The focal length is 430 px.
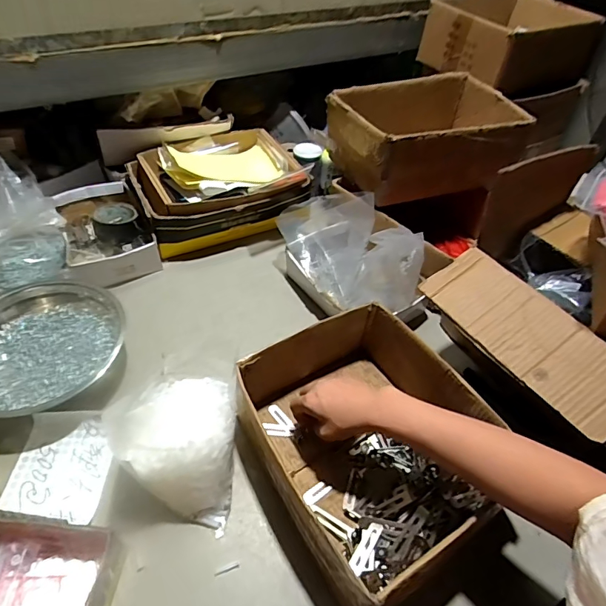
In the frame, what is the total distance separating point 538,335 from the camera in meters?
0.557

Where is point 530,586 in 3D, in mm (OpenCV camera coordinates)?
(273, 340, 515)

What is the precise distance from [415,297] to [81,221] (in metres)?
0.711

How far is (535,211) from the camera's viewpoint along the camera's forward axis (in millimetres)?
700

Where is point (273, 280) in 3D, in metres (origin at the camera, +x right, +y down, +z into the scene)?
(-0.059, -0.045, 0.859)

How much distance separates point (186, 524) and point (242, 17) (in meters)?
0.879

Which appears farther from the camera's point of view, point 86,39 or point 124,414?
point 86,39

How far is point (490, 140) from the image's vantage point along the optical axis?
2.670 feet

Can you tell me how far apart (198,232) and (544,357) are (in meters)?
0.633

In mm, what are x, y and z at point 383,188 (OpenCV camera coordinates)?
(151, -216, 807)

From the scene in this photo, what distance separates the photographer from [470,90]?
3.022 feet

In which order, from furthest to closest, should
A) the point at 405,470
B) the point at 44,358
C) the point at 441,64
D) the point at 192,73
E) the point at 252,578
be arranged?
the point at 441,64 > the point at 192,73 > the point at 44,358 > the point at 405,470 > the point at 252,578

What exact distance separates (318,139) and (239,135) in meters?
0.199

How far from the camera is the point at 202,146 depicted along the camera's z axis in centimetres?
96.9

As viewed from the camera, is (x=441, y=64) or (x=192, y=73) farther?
(x=441, y=64)

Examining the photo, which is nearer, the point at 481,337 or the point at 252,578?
the point at 252,578

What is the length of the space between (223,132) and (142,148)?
0.181m

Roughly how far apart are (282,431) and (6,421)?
382mm

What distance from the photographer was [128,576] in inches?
19.86

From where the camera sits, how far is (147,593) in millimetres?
494

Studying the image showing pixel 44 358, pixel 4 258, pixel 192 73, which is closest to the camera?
pixel 44 358

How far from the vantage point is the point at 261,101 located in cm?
120.3

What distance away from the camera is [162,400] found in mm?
571
